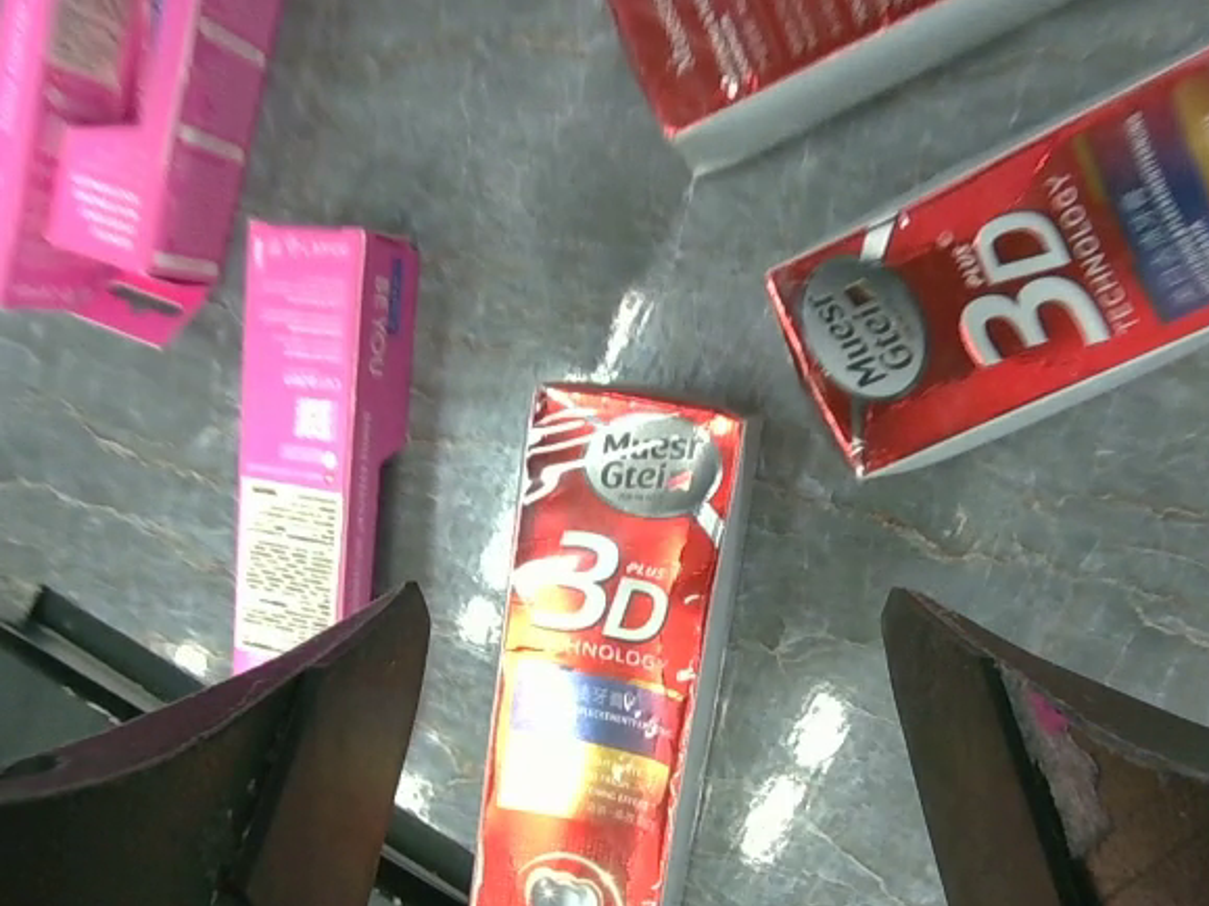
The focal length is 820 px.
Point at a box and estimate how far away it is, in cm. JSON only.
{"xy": [330, 293], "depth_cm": 22.8}
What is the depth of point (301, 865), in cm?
9.7
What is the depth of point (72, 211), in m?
0.244
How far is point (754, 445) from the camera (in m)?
0.223
